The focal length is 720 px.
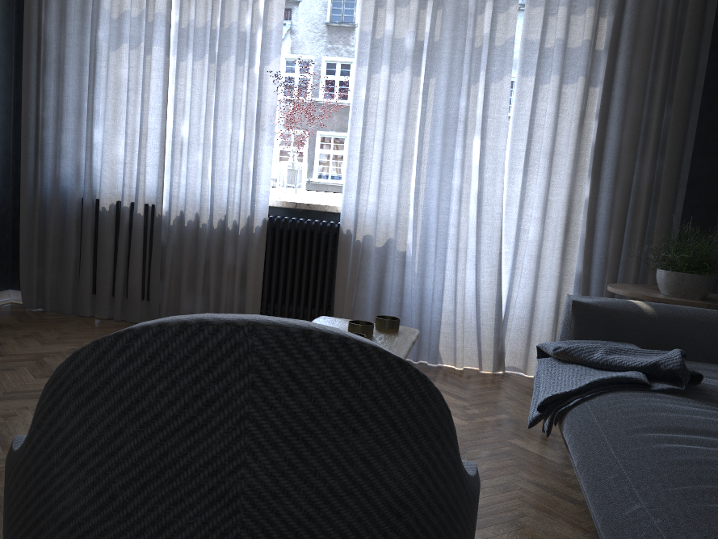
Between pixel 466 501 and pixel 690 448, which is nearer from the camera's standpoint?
pixel 466 501

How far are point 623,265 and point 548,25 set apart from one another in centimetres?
133

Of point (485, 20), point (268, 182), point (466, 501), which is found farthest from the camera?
point (268, 182)

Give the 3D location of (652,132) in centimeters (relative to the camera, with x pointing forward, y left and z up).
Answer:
(378, -152, 71)

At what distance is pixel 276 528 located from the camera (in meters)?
0.68

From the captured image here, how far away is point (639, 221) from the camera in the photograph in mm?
3838

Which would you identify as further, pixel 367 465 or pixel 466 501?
pixel 466 501

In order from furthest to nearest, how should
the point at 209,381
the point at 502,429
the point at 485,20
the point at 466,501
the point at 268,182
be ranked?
the point at 268,182 → the point at 485,20 → the point at 502,429 → the point at 466,501 → the point at 209,381

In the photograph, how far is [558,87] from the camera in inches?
153

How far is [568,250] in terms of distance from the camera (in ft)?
12.8

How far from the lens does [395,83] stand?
398 cm

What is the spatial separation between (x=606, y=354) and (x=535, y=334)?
61.7 inches

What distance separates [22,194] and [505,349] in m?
3.09

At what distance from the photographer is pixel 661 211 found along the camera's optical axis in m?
3.82

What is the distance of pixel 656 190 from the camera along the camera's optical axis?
3.86m

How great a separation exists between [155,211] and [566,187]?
7.85ft

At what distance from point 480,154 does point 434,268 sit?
66 centimetres

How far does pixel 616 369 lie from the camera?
236 centimetres

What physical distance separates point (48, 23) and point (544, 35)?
2918mm

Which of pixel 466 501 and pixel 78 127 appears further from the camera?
pixel 78 127

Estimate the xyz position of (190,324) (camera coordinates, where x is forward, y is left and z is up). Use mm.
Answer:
(619, 147, -48)

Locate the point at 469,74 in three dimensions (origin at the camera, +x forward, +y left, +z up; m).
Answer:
(3.91, -0.59, 1.05)

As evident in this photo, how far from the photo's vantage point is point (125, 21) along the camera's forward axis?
4.28 metres
